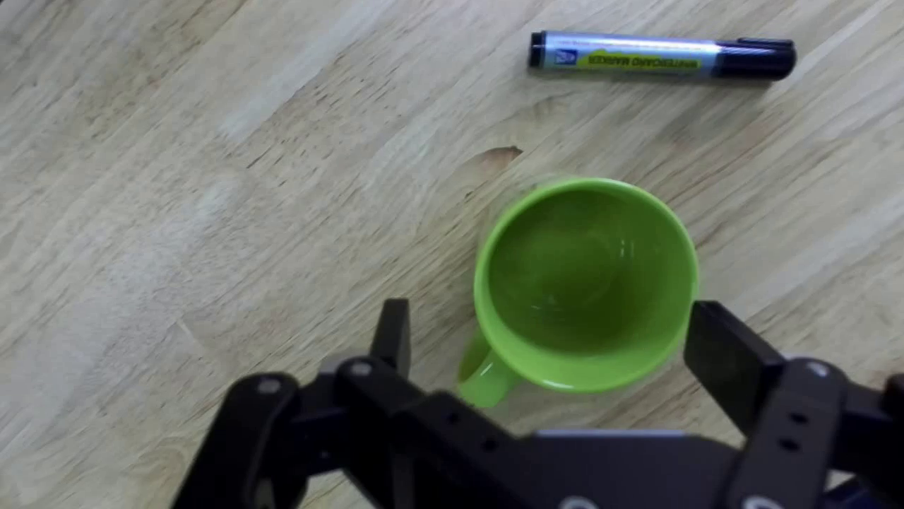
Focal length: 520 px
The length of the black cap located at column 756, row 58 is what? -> 3.7cm
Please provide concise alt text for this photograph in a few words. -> Green mug and whiteboard marker near a robotic gripper
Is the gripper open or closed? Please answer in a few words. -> The gripper is open.
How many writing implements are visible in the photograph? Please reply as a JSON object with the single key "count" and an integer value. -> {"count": 1}
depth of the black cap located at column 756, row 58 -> 25.0cm
